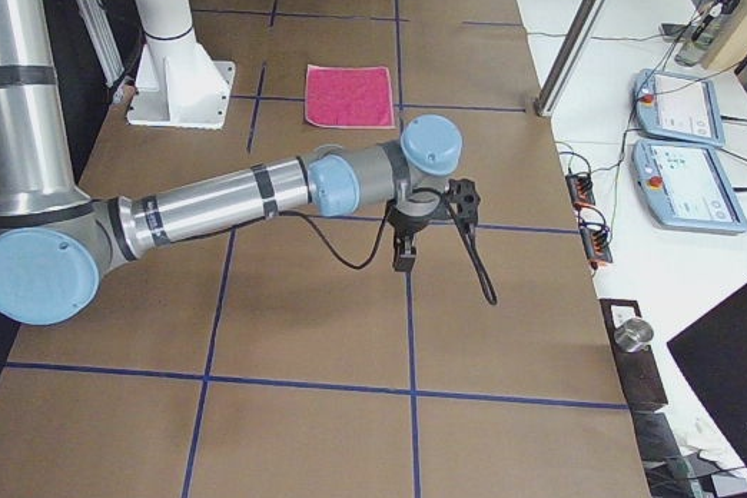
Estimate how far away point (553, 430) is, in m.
0.964
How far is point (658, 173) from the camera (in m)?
1.415
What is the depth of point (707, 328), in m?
0.915
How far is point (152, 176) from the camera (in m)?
1.311
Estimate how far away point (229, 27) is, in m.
1.661
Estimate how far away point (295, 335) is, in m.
1.067
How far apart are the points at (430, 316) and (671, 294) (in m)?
0.622
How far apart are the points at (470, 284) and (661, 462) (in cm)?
48.8
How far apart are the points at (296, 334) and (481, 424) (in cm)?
38.4
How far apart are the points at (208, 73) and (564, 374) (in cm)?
110.5
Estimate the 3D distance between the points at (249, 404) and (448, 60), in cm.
114.6
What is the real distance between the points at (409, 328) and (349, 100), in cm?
68.6
